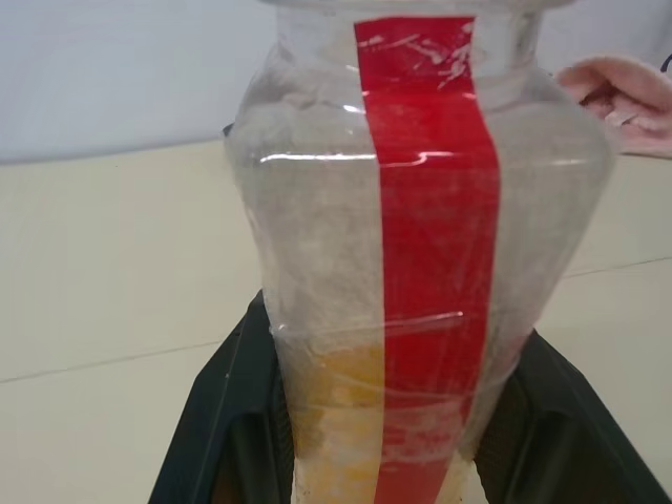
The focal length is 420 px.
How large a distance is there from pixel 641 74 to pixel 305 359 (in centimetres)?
49.8

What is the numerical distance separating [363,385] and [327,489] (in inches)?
0.99

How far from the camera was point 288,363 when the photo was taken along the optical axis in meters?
0.064

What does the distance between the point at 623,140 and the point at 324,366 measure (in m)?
0.468

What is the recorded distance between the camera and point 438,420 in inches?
2.45

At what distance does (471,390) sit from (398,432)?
13mm

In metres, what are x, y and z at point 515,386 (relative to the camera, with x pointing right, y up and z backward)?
(0.026, -0.020, -0.062)

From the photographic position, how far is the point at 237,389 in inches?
2.35

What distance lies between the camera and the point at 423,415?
61 mm

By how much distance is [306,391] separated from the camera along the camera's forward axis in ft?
0.209

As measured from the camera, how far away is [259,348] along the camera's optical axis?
6.5 centimetres

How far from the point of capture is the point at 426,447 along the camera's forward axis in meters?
0.064

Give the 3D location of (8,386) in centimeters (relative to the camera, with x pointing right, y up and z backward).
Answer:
(-17.2, -6.8, -21.4)

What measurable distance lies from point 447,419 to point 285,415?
25mm

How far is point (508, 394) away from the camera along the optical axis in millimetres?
63

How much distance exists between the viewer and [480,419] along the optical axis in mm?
65

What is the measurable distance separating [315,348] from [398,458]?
0.023m

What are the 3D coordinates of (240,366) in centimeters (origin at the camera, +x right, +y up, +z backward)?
(-1.5, -1.7, -6.3)
